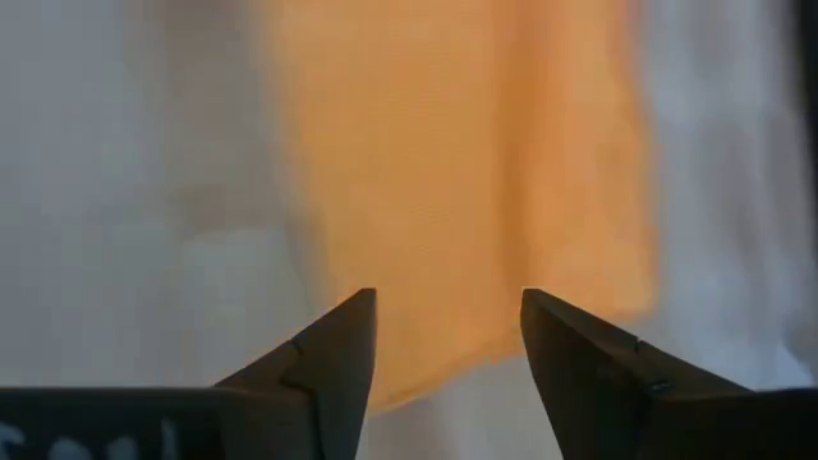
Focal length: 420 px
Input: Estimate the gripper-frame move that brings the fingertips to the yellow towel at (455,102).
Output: Right 1.0 centimeters, up 4.5 centimeters and forward 10.4 centimeters.
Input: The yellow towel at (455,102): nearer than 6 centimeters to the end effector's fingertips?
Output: No.
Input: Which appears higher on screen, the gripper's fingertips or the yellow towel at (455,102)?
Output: The yellow towel at (455,102).
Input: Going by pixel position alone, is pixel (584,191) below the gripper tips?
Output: No.
